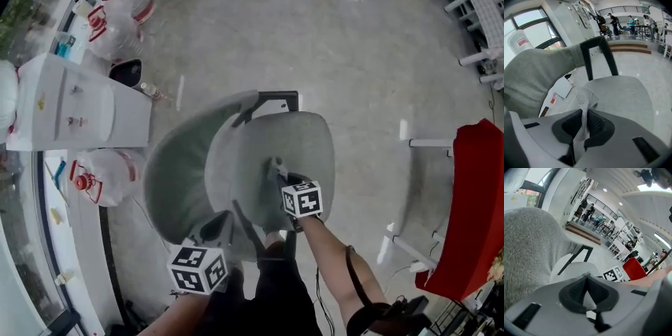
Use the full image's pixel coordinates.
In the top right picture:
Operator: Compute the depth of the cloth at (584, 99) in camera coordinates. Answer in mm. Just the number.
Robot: 95
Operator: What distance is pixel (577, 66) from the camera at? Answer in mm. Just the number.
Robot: 259
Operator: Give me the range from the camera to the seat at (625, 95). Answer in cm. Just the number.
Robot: 16.0
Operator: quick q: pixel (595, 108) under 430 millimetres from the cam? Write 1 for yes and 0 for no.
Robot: 1
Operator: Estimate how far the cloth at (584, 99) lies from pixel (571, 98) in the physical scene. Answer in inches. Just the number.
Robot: 33.1
